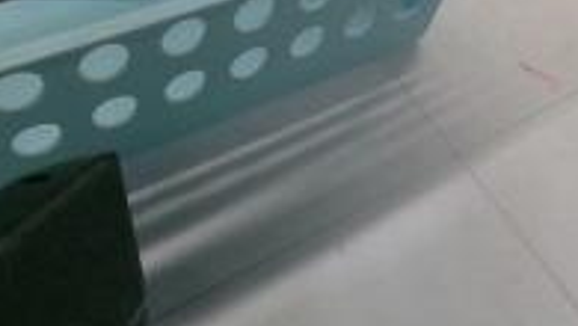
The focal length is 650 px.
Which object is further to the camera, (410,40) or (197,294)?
(410,40)

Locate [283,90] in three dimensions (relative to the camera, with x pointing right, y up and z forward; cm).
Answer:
(-0.1, 1.8, 16.7)

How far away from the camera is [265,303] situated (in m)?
0.143

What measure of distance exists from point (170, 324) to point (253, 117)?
0.185 feet

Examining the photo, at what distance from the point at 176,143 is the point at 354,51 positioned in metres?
0.050

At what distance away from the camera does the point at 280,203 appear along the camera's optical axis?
0.157 m

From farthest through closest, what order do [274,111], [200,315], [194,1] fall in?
1. [274,111]
2. [200,315]
3. [194,1]

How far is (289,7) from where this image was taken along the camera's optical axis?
0.136 metres

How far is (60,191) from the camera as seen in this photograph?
0.254 ft

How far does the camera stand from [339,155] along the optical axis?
16.5 centimetres

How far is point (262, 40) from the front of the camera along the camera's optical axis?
0.141m

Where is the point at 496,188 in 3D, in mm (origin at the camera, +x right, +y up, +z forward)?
(54, -6, 164)

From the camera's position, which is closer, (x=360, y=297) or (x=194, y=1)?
(x=194, y=1)

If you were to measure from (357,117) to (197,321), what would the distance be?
0.221ft

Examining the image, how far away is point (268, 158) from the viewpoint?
0.535 ft

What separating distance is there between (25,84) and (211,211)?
51 millimetres

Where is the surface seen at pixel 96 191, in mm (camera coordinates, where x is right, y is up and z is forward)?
(-22, -4, 82)

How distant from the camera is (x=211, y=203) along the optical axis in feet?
0.509

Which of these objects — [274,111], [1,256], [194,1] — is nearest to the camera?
[1,256]

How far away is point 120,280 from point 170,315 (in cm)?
5.8

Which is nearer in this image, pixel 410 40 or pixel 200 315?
pixel 200 315

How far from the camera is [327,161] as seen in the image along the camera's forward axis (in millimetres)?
164

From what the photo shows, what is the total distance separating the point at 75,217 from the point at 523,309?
10.9cm
